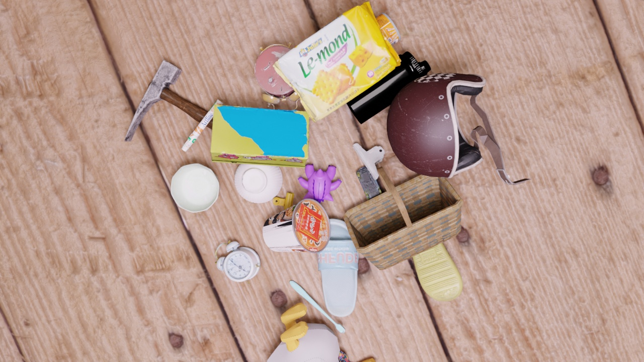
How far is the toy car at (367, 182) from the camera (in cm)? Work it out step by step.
Endpoints: (362, 166), (374, 196)
Real span ~ 7.9 cm
Span in the image = sqrt((374 - 362)**2 + (196 - 166)**2) = 32 px
Focal length ~ 460 px
Distance from the camera = focal length * real span / span in the image = 460 * 7.9 / 32 = 113.6 cm
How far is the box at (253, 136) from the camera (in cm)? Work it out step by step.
Endpoints: (211, 133), (308, 140)
Real span ~ 22.3 cm
Span in the image = sqrt((308 - 211)**2 + (140 - 133)**2) = 97 px
Distance from the camera = focal length * real span / span in the image = 460 * 22.3 / 97 = 105.8 cm
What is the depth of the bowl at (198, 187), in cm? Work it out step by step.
Endpoints: (195, 163), (195, 212)
Real span ~ 12.0 cm
Span in the image = 212 - 163 = 49 px
Distance from the camera = focal length * real span / span in the image = 460 * 12.0 / 49 = 112.7 cm
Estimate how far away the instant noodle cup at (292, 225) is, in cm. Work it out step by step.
Endpoints: (262, 226), (330, 226)
Real span ~ 15.5 cm
Span in the image = 330 - 262 = 68 px
Distance from the camera = focal length * real span / span in the image = 460 * 15.5 / 68 = 104.9 cm
